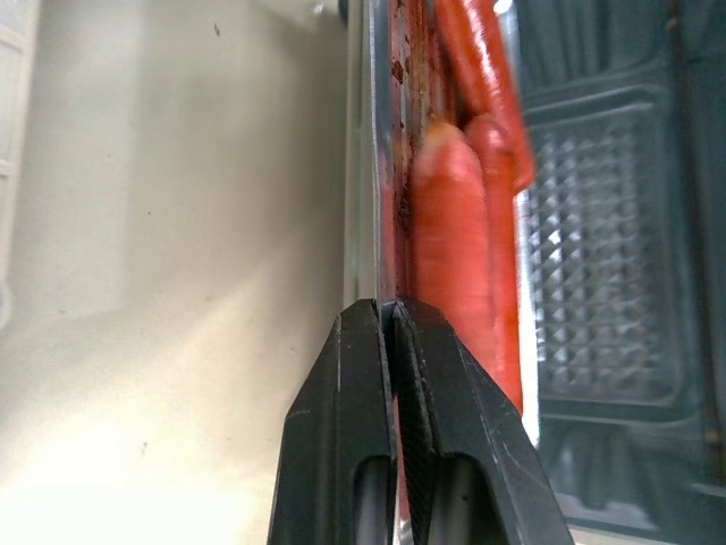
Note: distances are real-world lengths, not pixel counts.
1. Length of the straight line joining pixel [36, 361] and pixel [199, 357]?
~55 mm.
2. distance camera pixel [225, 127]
~183 mm.
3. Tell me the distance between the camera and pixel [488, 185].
~121 mm.
